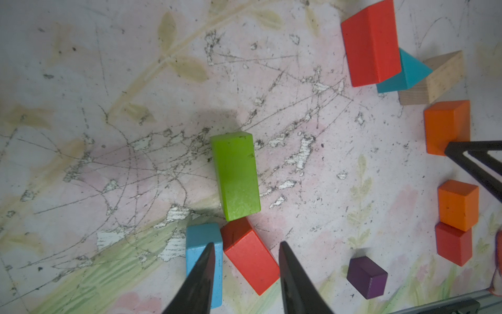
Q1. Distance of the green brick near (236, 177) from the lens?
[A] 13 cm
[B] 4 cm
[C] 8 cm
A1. A

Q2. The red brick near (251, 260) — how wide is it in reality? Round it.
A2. 3 cm.

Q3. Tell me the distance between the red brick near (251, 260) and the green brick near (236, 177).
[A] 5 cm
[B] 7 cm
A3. B

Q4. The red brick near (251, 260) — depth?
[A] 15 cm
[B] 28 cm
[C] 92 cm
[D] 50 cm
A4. A

